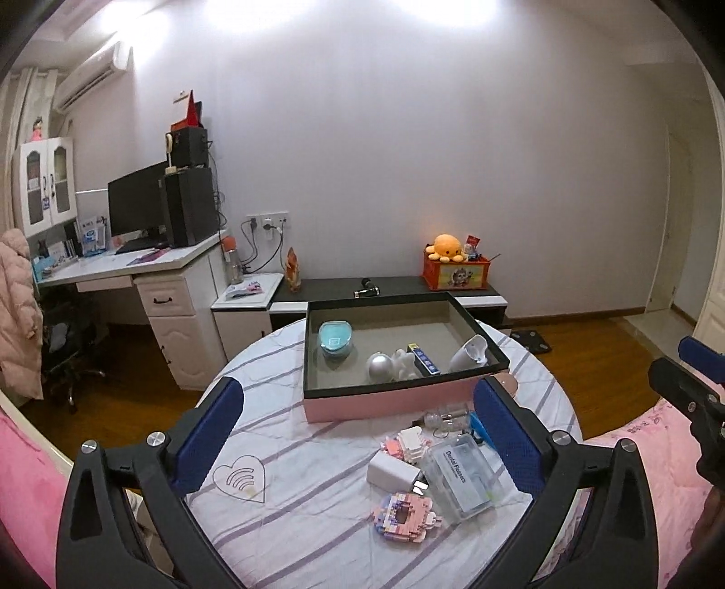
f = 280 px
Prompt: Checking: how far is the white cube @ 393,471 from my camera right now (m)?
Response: I'd estimate 0.235m.

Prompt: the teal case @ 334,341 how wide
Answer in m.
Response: Approximately 0.053m.

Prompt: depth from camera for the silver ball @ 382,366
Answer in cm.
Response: 37.5cm.

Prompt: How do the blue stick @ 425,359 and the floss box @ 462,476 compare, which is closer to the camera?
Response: The nearer one is the floss box.

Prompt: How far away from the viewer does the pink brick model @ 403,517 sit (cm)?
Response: Estimated at 19.8cm.

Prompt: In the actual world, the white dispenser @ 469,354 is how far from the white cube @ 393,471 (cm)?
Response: roughly 23.1cm

